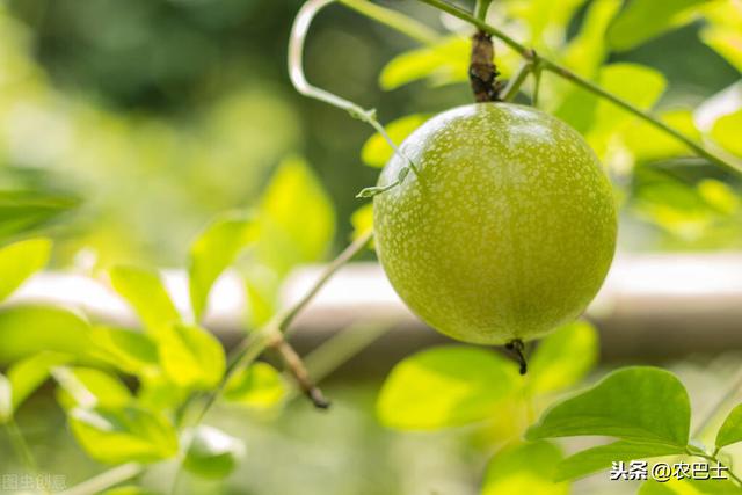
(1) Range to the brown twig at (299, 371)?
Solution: 399 millimetres, roughly.
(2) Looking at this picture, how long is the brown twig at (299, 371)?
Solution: Probably 27 millimetres.
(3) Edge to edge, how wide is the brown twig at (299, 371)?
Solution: I'd say 5 millimetres.
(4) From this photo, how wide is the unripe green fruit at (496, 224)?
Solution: Just about 56 millimetres.
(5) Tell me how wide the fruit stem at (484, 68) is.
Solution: I'd say 7 millimetres.
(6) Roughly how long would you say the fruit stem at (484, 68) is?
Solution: It measures roughly 18 millimetres.
